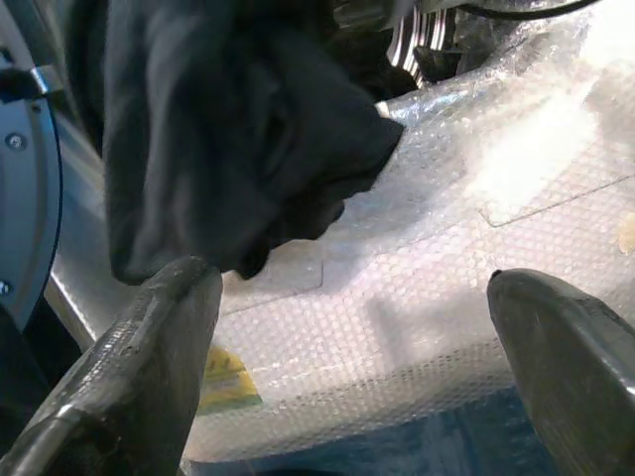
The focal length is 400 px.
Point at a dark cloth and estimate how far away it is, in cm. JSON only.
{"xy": [241, 138], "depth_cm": 16.3}
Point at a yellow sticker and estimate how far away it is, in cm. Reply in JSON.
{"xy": [228, 389], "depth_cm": 35.4}
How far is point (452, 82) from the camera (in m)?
0.30
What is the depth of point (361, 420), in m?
0.38
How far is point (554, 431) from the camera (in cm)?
7.5
